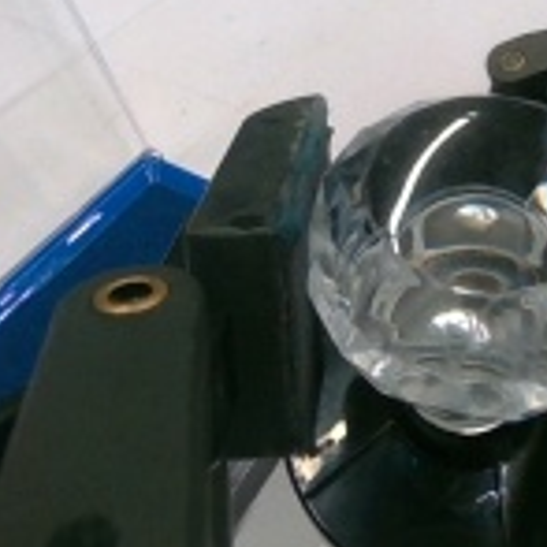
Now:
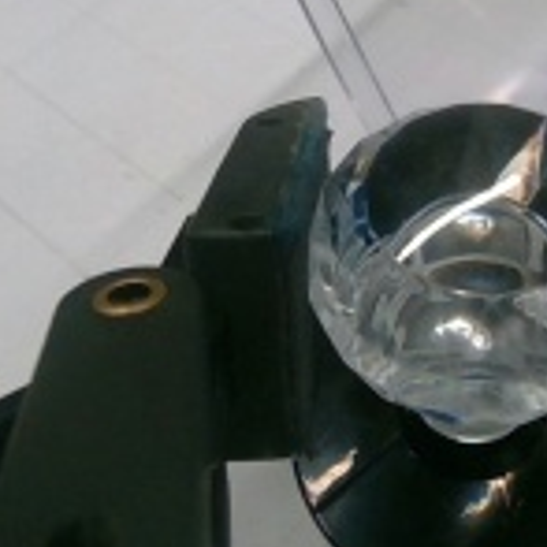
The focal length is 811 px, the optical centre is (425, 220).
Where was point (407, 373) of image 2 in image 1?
moved
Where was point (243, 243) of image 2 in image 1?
on the gripper
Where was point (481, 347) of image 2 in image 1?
moved
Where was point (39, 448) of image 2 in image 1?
on the gripper
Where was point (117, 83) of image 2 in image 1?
out of view
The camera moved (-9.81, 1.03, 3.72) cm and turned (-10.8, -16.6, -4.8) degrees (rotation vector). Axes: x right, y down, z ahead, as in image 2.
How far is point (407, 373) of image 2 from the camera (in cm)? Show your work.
Same point in image 1: it moved, so can't triangulate
Estimated depth ≈ 8.5 cm
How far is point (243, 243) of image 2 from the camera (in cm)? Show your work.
Same point in image 1: it moves with the camera, so can't triangulate
Estimated depth ≈ 8.0 cm
